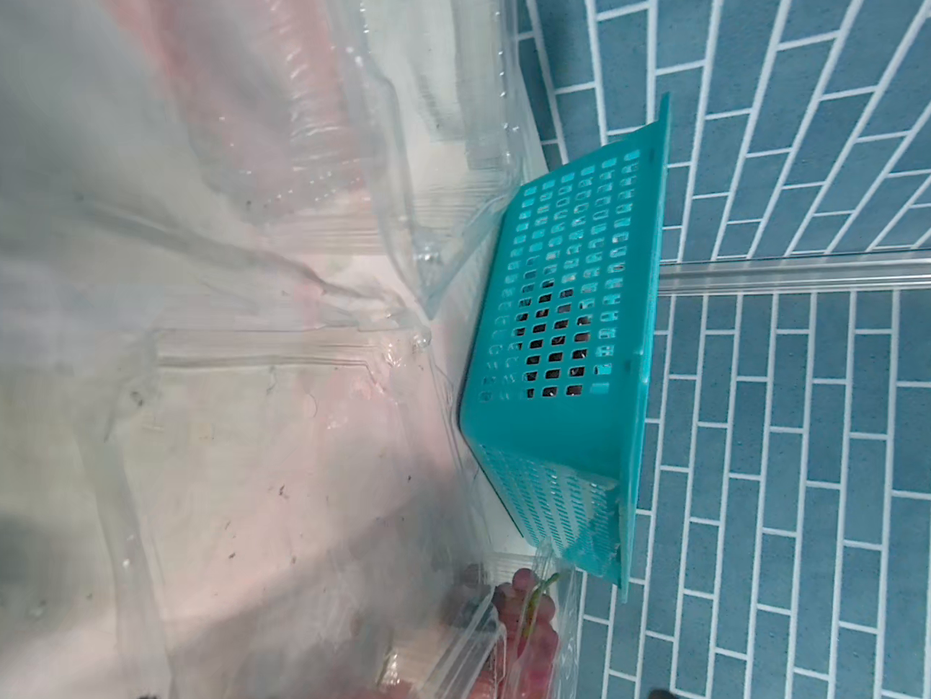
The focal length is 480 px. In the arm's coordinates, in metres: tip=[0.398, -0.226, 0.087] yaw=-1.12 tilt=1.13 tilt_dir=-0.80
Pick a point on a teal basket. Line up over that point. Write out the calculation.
Teal basket: at (555, 401)
Where the gripper would land: (151, 604)
Error right in the image ≈ 0.198 m
Error up in the image ≈ 0.028 m
Image right, in the arm's axes = (cos(yaw), sin(yaw)) = (cos(-1.12), sin(-1.12)) = (0.436, -0.900)
Image up, in the arm's axes = (-sin(yaw), cos(yaw)) = (0.900, 0.436)
Move = error right · image right + error up · image up = 0.198 · (0.436, -0.900) + 0.028 · (0.900, 0.436) = (0.112, -0.166) m
Goal = tip + move = (0.398, -0.226) + (0.112, -0.166) = (0.510, -0.392) m
Length of the move = √(0.112² + (-0.166)²) = 0.200 m
Lined up to begin with (within 0.02 m)? 0.200 ≥ 0.02, so no
